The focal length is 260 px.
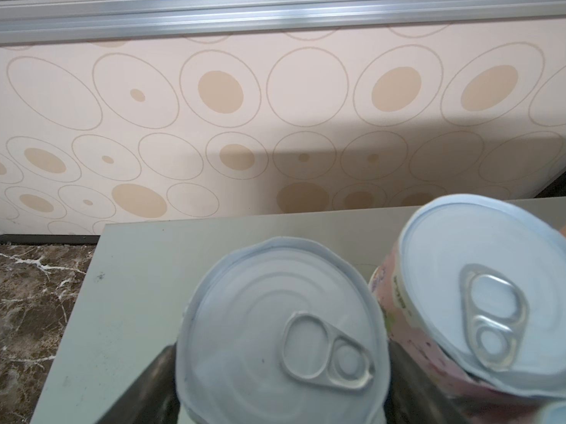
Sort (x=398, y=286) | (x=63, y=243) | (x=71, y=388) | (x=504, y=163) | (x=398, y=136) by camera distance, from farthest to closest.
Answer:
(x=63, y=243) > (x=504, y=163) > (x=398, y=136) > (x=71, y=388) > (x=398, y=286)

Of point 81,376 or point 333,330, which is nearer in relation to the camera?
point 333,330

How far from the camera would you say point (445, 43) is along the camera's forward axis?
0.276m

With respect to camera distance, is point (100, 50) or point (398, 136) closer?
point (100, 50)

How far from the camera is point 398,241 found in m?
0.112

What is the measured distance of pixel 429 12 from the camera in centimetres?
22.8

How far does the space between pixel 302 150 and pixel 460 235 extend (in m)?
0.316

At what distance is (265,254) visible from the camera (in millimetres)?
109

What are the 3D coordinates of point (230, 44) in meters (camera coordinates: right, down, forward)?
(-0.058, -0.175, 0.286)

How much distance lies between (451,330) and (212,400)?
0.086m

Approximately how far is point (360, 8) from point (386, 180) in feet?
0.914

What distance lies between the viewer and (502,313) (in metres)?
0.094

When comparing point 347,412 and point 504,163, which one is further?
point 504,163

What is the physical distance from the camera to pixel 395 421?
8.4 centimetres

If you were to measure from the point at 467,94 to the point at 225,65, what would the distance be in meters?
0.301

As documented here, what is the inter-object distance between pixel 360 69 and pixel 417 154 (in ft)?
0.563

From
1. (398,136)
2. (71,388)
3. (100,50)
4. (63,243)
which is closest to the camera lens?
(71,388)

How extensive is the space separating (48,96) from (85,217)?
12.34 inches

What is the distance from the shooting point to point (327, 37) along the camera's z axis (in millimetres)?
277

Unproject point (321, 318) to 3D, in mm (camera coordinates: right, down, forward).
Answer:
(14, 36, 94)

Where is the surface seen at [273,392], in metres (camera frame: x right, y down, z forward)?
(-0.003, 0.055, 0.085)

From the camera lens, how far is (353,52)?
0.288 metres

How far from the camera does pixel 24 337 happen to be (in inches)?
19.42
